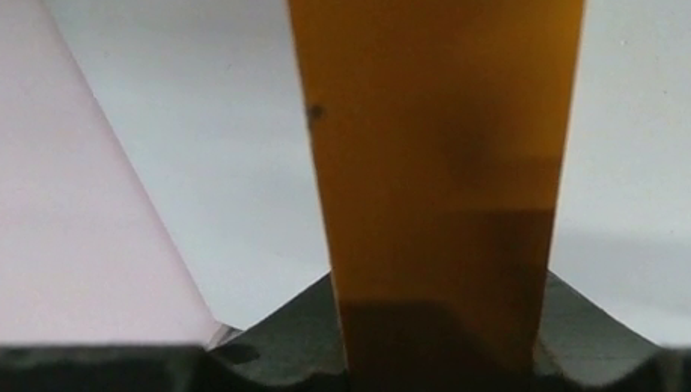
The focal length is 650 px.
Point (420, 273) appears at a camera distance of 69 mm.
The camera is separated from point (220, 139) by 616 mm.
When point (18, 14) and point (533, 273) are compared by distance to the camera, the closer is point (533, 273).
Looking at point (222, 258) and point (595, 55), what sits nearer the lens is point (595, 55).
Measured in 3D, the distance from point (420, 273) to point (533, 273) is 12 mm.
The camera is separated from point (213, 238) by 744 mm.
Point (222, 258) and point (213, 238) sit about 29 mm from each other.
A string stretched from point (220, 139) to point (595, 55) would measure 368 mm.
